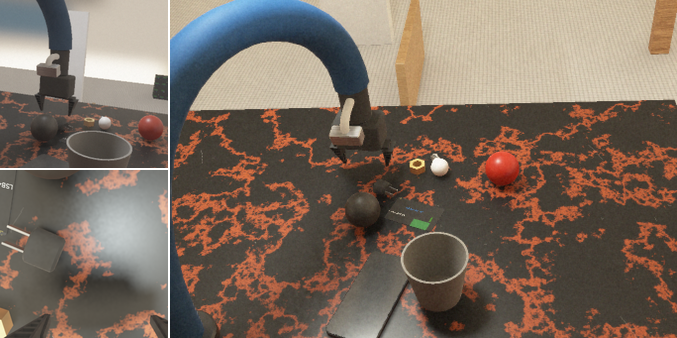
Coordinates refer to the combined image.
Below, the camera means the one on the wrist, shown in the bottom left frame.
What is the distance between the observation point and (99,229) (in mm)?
127

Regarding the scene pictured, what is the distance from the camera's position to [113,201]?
0.123 meters

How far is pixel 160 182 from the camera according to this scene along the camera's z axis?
119mm

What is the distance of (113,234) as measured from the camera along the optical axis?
0.128 m

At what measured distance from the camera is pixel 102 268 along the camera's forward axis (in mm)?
135

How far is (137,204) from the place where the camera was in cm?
12.3

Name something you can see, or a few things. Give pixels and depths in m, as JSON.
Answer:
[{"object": "plug", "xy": [39, 248], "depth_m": 0.110}]

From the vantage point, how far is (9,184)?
120mm

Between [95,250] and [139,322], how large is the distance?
75 mm

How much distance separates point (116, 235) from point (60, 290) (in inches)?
2.52

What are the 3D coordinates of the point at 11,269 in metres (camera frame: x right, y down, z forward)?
(-0.059, 0.012, 0.136)

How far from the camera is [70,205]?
0.405ft

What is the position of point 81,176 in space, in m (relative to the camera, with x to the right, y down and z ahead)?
(-0.002, -0.055, 0.119)

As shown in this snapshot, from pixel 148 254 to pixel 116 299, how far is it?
46 mm

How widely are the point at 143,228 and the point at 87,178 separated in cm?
5.5
